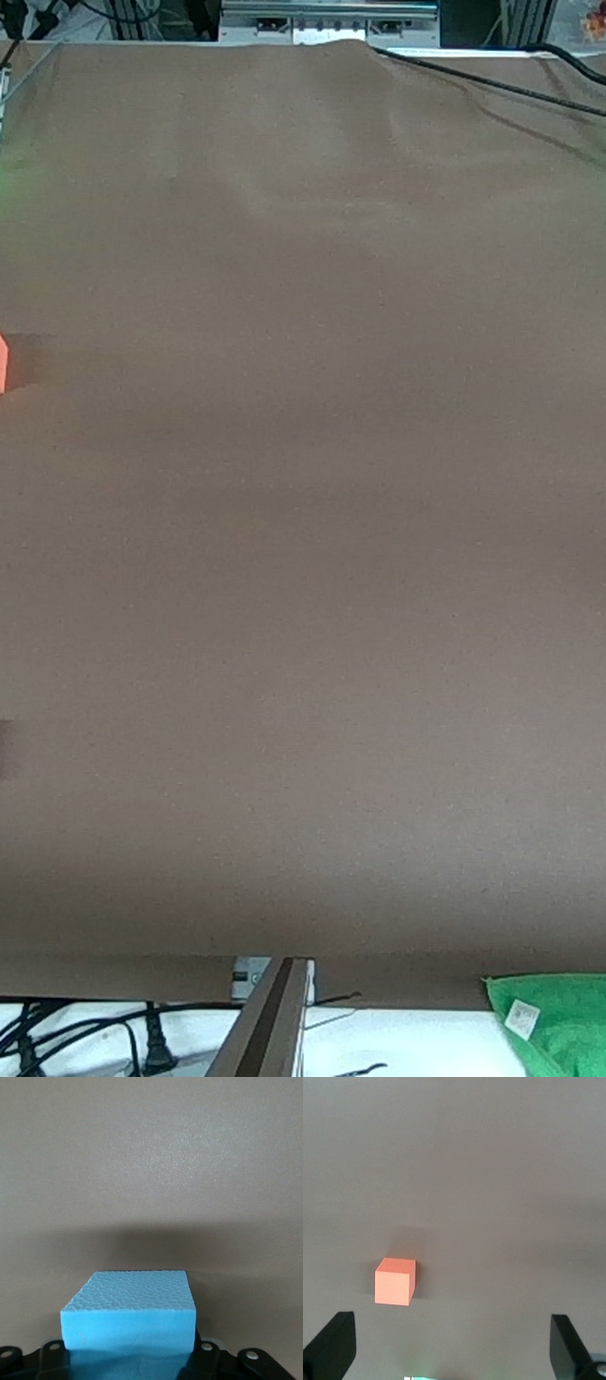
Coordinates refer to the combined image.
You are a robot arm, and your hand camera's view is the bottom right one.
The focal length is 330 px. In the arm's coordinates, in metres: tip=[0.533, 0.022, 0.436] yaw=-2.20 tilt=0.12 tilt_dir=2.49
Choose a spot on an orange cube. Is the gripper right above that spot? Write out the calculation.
Orange cube: pixel (396, 1282)
Going straight down, the gripper lands at: (469, 1176)
Gap right in the image ≈ -0.128 m
Gap up in the image ≈ -0.176 m
Image right, in the arm's axes = (cos(yaw), sin(yaw)) = (cos(-2.20), sin(-2.20)) = (-0.589, -0.808)
Image up, in the arm's axes = (-sin(yaw), cos(yaw)) = (0.808, -0.589)
Move = gap right × image right + gap up × image up = -0.128 × (-0.589, -0.808) + (-0.176) × (0.808, -0.589) = (-0.067, 0.207) m
Goal = tip + move = (0.533, 0.022) + (-0.067, 0.207) = (0.466, 0.229) m
Distance to move = √((-0.067)² + 0.207²) = 0.218 m
Lined up (within 0.02 m)? 0.218 ≥ 0.02, so no
